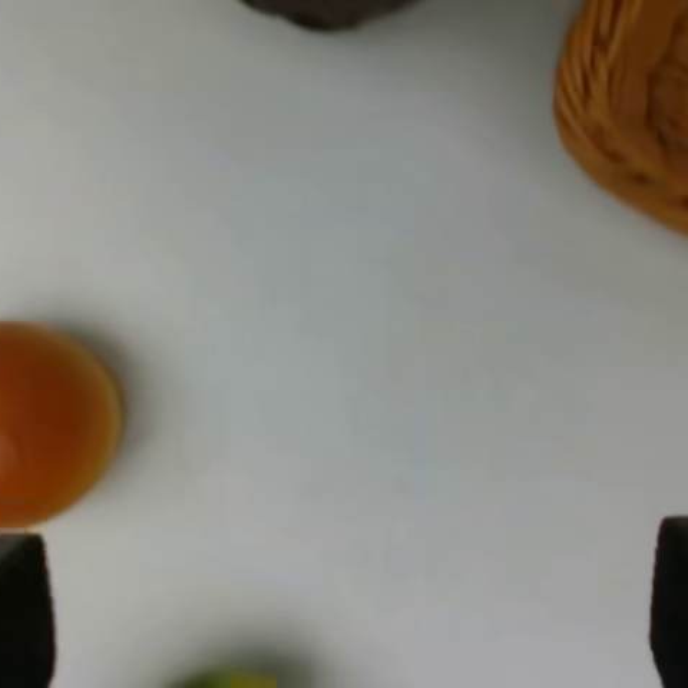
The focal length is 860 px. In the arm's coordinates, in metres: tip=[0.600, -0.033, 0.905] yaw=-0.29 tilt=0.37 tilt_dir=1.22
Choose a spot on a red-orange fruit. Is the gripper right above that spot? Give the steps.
Red-orange fruit: at (5, 419)
Spot straight below the gripper: (322, 426)
Offset right in the picture ≈ -0.088 m
Offset up in the picture ≈ 0.009 m
Picture right, in the arm's axes = (cos(yaw), sin(yaw)) = (cos(-0.29), sin(-0.29)) = (0.958, -0.286)
Picture up, in the arm's axes = (-sin(yaw), cos(yaw)) = (0.286, 0.958)
Move = offset right × picture right + offset up × picture up = -0.088 × (0.958, -0.286) + 0.009 × (0.286, 0.958) = (-0.082, 0.034) m
New position = tip + move = (0.600, -0.033) + (-0.082, 0.034) = (0.518, 0.001) m
Length of the move = √((-0.082)² + 0.034²) = 0.089 m
Lined up (within 0.02 m)? 0.089 ≥ 0.02, so no
